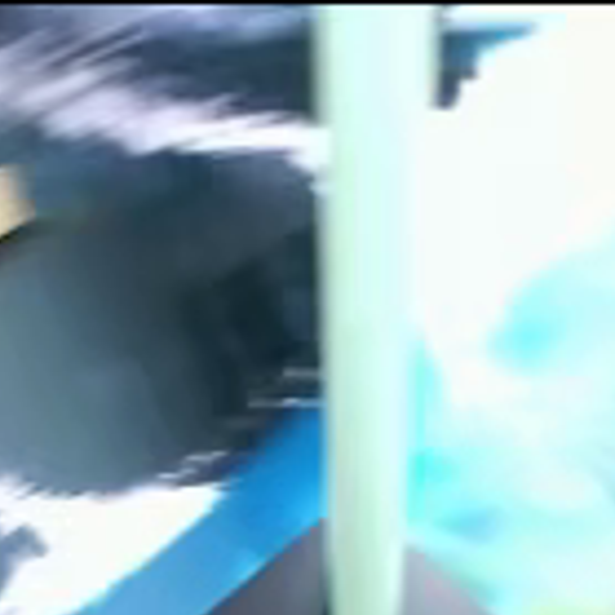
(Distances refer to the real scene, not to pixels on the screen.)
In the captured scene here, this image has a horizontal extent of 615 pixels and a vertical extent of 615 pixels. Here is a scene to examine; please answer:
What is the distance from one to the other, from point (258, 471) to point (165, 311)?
2.65 inches

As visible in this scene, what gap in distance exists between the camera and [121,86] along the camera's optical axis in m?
0.376

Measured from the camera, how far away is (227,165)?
37.4 centimetres

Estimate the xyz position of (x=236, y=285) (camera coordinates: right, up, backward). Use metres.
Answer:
(-0.025, 0.008, -0.380)

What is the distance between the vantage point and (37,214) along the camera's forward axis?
0.390 meters

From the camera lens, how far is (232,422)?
15.26 inches

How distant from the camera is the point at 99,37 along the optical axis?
1.229 ft

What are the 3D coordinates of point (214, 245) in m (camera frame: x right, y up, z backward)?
(-0.033, 0.022, -0.380)

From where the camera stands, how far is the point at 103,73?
1.233ft

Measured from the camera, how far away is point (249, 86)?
37.0 centimetres

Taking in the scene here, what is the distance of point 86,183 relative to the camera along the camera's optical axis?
0.385 meters

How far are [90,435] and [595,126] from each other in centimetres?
21.1

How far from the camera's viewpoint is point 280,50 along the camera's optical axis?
36.6cm

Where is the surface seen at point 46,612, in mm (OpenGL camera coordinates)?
(-103, -120, -411)

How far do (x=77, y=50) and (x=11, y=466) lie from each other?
0.156 metres

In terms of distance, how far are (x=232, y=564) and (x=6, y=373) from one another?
0.364 ft

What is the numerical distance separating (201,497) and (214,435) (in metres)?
0.025
